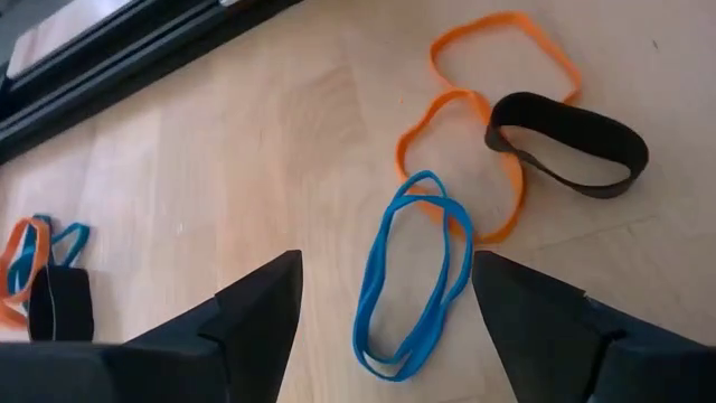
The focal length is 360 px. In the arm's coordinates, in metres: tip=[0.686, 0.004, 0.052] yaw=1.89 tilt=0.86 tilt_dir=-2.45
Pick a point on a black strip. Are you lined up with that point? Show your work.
Black strip: at (585, 130)
Spot straight below the gripper: (426, 293)
Gap right in the image ~ 0.065 m
Gap up in the image ~ 0.048 m
Image right, in the arm's axes = (cos(yaw), sin(yaw)) = (cos(1.89), sin(1.89)) = (-0.314, 0.949)
Image up, in the arm's axes = (-sin(yaw), cos(yaw)) = (-0.949, -0.314)
Move = gap right * image right + gap up * image up = 0.065 * (-0.314, 0.949) + 0.048 * (-0.949, -0.314) = (-0.066, 0.047) m
Goal = tip + move = (0.686, 0.004) + (-0.066, 0.047) = (0.620, 0.051) m
Length of the move = sqrt((-0.066)**2 + 0.047**2) = 0.081 m
Lined up (within 0.02 m)? 0.081 >= 0.02, so no
